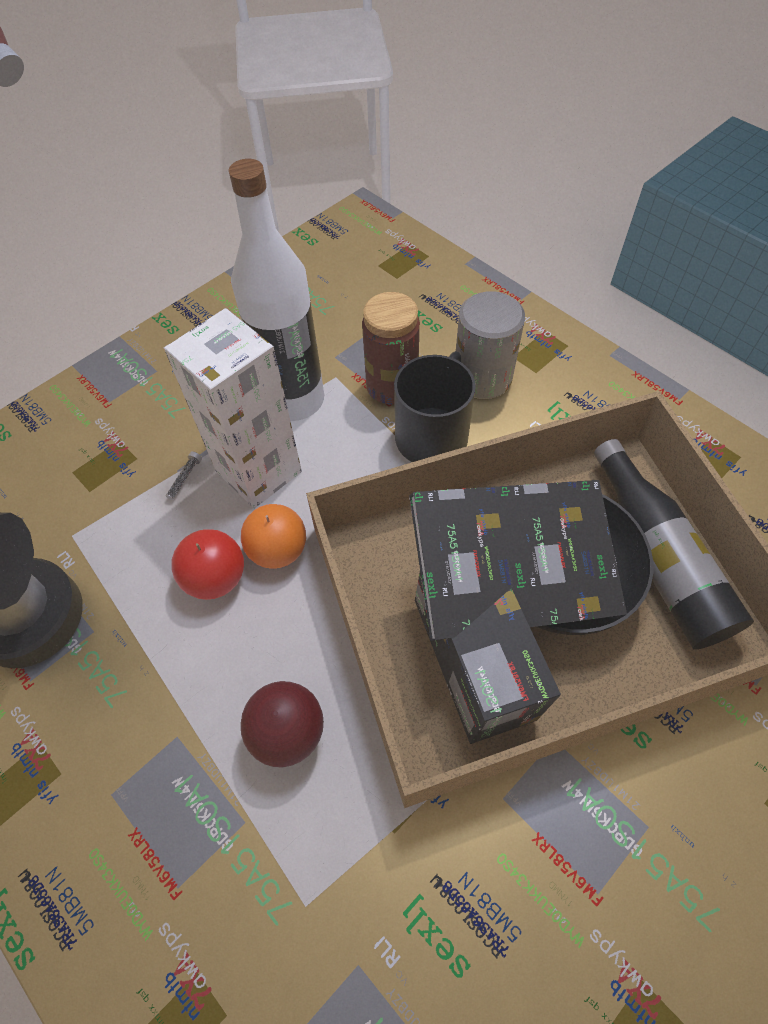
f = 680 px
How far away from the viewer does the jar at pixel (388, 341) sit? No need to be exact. Somewhere near 74 cm.
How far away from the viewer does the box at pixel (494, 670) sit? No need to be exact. Somewhere near 56 cm.
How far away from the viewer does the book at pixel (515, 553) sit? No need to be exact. Somewhere near 61 cm.
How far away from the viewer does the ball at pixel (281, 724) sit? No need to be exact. Somewhere near 57 cm.
